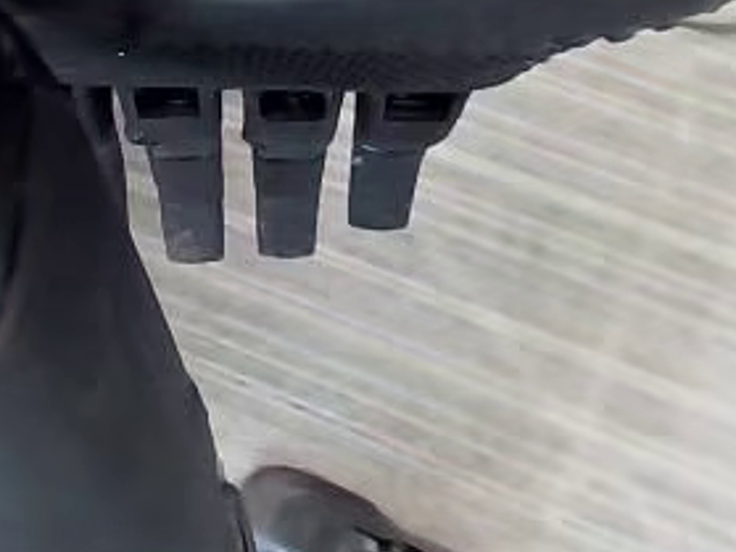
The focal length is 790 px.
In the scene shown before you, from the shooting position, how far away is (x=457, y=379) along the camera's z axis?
67.0cm

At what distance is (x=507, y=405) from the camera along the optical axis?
67.1 cm

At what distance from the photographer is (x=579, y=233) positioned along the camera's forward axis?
674 mm

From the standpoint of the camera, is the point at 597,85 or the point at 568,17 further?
the point at 597,85

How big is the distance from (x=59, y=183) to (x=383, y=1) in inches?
1.21

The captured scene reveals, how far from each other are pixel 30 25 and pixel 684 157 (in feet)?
2.236

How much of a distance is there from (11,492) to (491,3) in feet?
0.185

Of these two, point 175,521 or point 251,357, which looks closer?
point 175,521

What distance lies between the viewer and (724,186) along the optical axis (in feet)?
2.237

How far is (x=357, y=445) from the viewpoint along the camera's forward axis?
2.189 feet

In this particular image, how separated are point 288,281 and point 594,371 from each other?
251 mm

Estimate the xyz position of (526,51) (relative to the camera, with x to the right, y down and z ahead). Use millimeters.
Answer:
(15, -22, 77)

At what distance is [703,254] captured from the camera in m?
0.679

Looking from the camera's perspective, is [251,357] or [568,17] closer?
[568,17]

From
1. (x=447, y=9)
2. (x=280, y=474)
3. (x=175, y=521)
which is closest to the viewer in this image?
(x=447, y=9)

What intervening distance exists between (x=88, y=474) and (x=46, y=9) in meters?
0.041

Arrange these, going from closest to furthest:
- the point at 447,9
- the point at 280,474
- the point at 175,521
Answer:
the point at 447,9 < the point at 175,521 < the point at 280,474

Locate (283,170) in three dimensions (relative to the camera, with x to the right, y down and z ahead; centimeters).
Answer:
(-1.5, -1.9, 14.5)

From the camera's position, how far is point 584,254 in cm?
67.4

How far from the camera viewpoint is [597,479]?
674 millimetres

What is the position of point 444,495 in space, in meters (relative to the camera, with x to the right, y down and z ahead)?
(0.057, 0.169, 0.670)

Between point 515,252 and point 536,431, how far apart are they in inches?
5.54

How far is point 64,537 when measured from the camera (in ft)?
0.233
